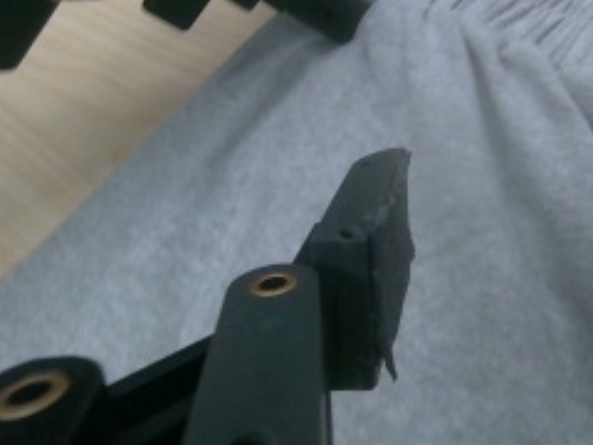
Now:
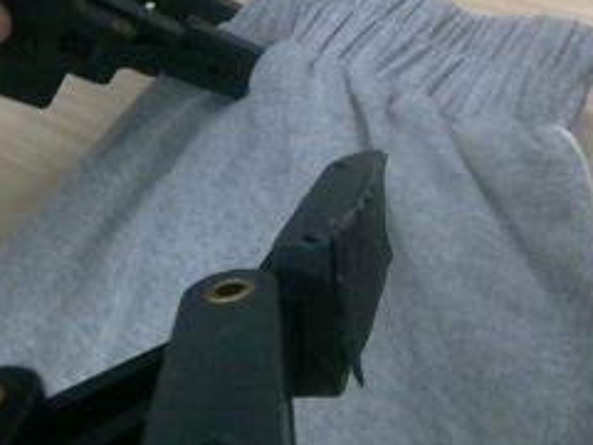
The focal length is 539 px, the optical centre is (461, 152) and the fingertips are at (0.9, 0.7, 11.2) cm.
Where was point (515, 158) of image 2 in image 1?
out of view
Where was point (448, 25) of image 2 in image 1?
out of view
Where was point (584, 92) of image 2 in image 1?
out of view
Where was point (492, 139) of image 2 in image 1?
out of view
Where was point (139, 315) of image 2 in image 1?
[264, 215]
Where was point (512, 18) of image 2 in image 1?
out of view
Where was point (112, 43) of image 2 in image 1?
out of view
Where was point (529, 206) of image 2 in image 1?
out of view
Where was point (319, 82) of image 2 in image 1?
[434, 28]
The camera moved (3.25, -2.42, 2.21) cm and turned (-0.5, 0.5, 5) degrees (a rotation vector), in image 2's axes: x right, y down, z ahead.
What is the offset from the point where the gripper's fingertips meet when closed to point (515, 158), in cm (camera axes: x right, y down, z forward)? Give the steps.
Match in image 1: out of view, so can't triangulate
Depth by eye ≈ 15.2 cm
Right of the camera = (x − centre x) × depth / focal length = (515 − 461) × 15.2 / 539 = 1.5 cm
Down from the camera = (y − centre y) × depth / focal length = (158 − 152) × 15.2 / 539 = 0.2 cm
Offset = (right, down, depth) − fingertips = (1.5, 0.2, 15.2) − (0.9, 0.7, 11.2) = (0.6, -0.5, 4.0) cm
Between the fingers? no
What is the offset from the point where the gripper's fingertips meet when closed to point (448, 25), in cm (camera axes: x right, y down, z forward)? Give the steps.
Match in image 1: out of view, so can't triangulate
Depth by eye ≈ 19.0 cm
Right of the camera = (x − centre x) × depth / focal length = (448 − 461) × 19.0 / 539 = -0.5 cm
Down from the camera = (y − centre y) × depth / focal length = (25 − 152) × 19.0 / 539 = -4.5 cm
Offset = (right, down, depth) − fingertips = (-0.5, -4.5, 19.0) − (0.9, 0.7, 11.2) = (-1.4, -5.2, 7.8) cm
Between the fingers? no
